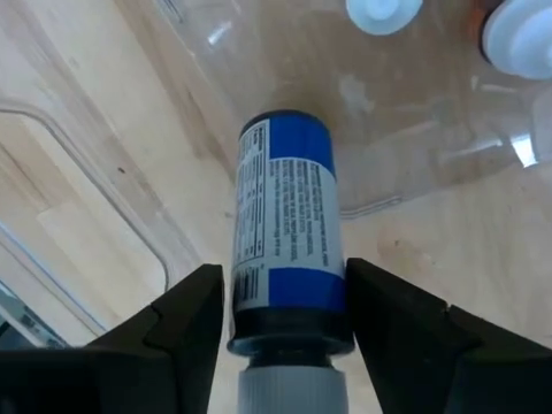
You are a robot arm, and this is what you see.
Question: As seen in the photo, which lies farther from the camera: point (465, 254) or point (243, 311)? Return JSON.
Answer: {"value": "point (465, 254)"}

Question: Point (477, 224) is how far from the camera, in cm? Return JSON.
Answer: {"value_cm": 15.6}

Question: Please report the distance between the lens and point (358, 372). I need it in cm. Return JSON.
Answer: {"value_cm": 22.6}

Question: distance camera point (7, 94)
I need it in cm. Return JSON.
Answer: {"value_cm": 17.2}

Question: Does point (399, 231) lie beyond 20 cm of the camera? Return JSON.
Answer: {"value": false}

